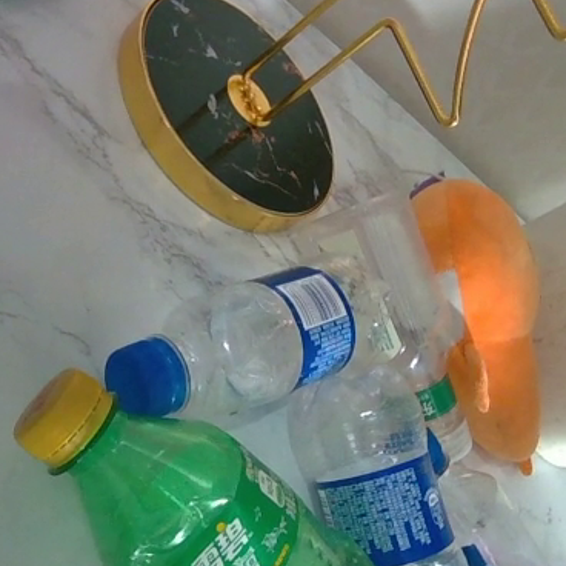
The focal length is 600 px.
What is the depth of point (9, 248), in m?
0.238
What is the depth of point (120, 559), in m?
0.191
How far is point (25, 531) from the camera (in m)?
0.204
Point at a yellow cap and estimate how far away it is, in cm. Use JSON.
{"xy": [66, 412], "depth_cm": 18.4}
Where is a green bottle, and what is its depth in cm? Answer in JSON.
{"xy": [200, 531], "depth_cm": 19.1}
